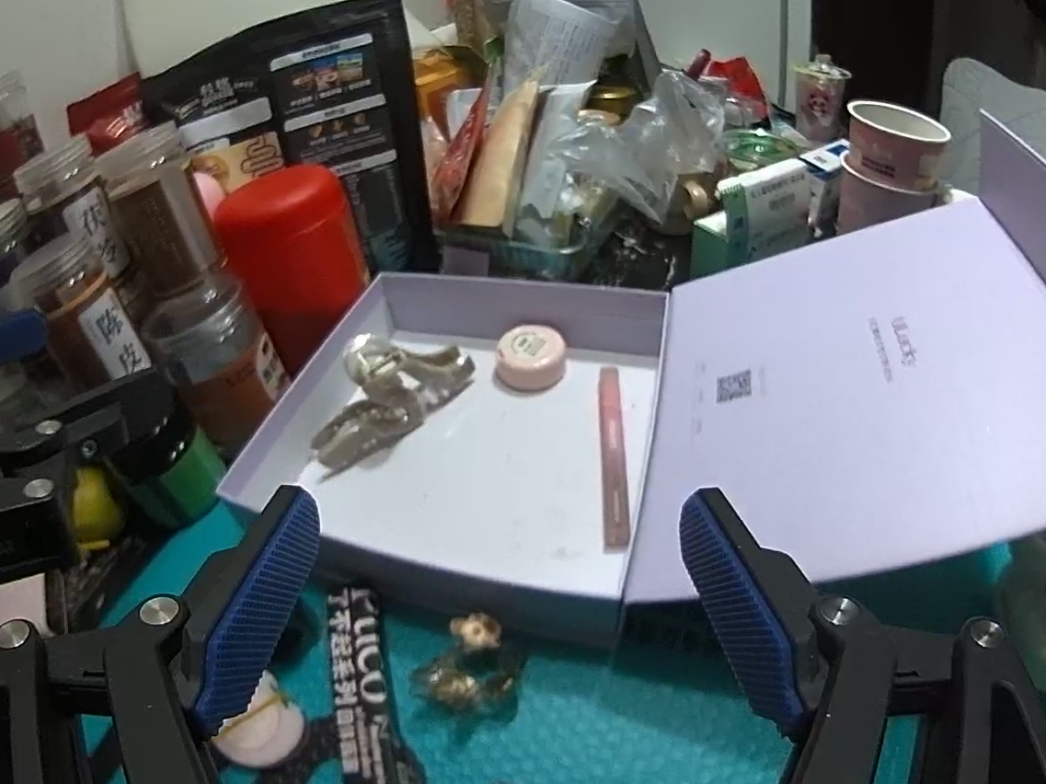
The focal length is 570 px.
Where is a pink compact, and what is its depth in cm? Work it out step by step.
Position in the image: (534, 351)
Edge pixels: (496, 358), (566, 358)
Apparent span = 566 - 496 = 70 px
Actual span ≈ 4.8 cm
Distance from the camera = focal length * actual span / apparent span = 570 * 4.8 / 70 = 39.1 cm
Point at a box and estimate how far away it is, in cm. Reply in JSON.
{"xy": [983, 372], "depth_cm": 17.7}
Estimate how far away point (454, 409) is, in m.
0.389
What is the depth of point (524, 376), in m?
0.385
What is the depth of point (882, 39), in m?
2.579
